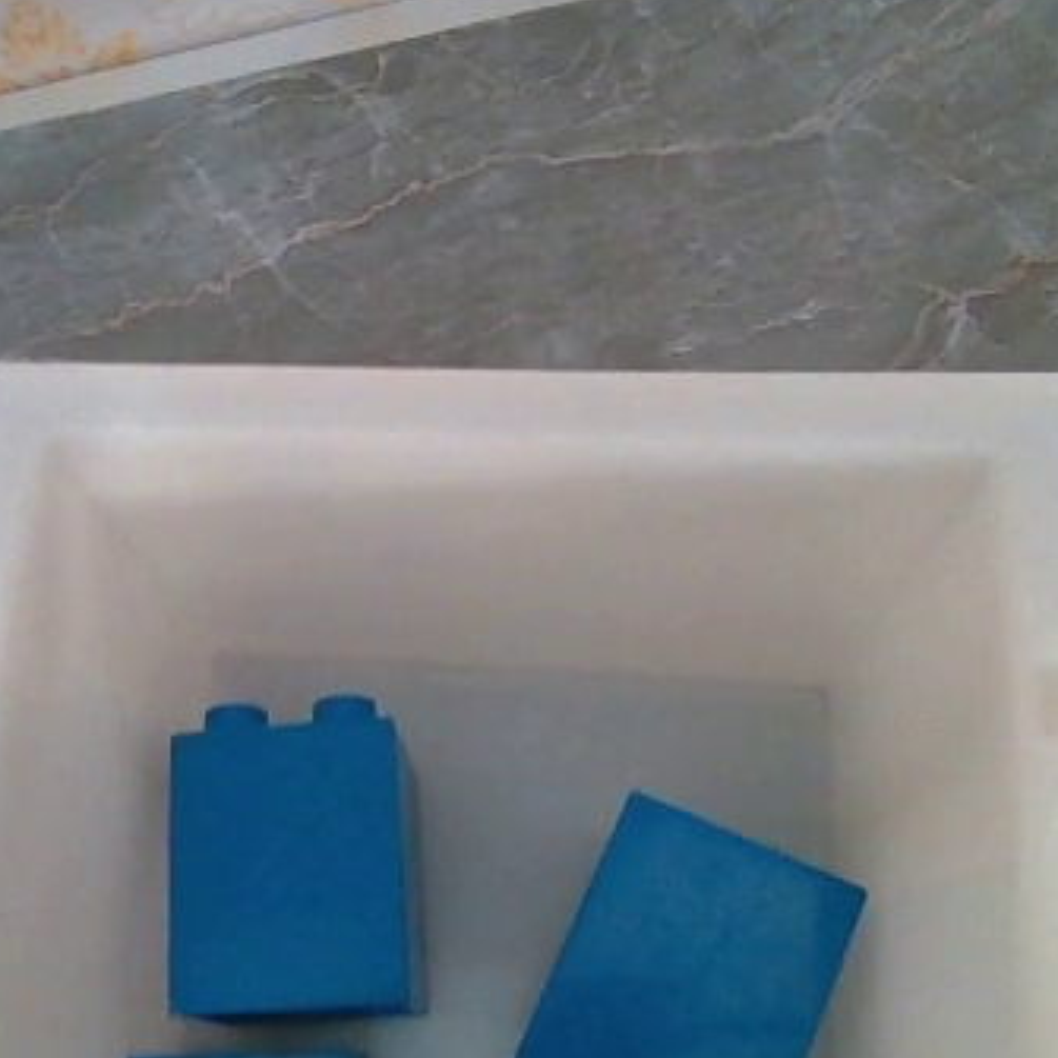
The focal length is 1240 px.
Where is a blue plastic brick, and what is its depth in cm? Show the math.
Location: (699, 961)
Endpoints: (562, 945), (806, 1050)
Size in pixels = sqrt((806 - 562)**2 + (1050 - 945)**2) = 266 px
Physical size ~ 3.1 cm
Distance from the camera = focal length * physical size / size in pixels = 1240 * 3.1 / 266 = 14.5 cm
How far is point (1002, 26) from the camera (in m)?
0.229
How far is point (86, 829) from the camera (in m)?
0.155
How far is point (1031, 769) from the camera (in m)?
0.114
